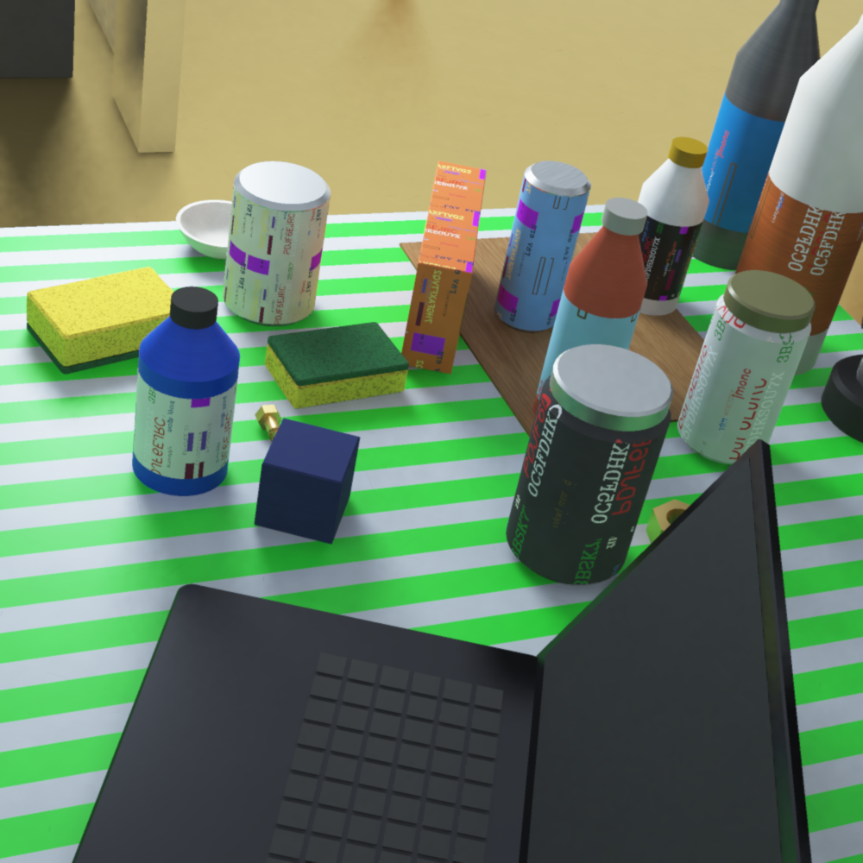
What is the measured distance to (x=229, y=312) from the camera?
3.948 feet

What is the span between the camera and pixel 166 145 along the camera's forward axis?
2.749m

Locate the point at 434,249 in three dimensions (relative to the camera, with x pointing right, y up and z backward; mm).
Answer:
(2, 137, -1145)

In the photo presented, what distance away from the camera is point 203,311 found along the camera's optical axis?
952mm

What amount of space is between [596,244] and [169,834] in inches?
19.99

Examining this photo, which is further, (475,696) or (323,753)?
(475,696)

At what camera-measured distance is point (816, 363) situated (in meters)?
1.292

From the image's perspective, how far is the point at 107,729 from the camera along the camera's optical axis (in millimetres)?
848

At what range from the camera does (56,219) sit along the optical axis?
2514 mm

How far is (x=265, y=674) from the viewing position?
0.884 m

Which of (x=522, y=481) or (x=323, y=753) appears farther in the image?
(x=522, y=481)

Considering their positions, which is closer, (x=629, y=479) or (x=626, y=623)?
(x=626, y=623)

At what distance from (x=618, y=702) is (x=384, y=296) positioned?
0.543 metres

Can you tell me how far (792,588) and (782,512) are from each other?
8.4 cm

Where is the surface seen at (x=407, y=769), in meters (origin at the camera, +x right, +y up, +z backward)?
(-0.013, -0.188, -0.845)

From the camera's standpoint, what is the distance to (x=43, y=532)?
3.172 ft

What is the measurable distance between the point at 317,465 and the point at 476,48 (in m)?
2.574

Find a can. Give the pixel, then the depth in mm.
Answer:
[275, 242], 1148 mm

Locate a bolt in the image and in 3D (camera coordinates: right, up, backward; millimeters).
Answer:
(268, 419), at (-116, 8, -1080)
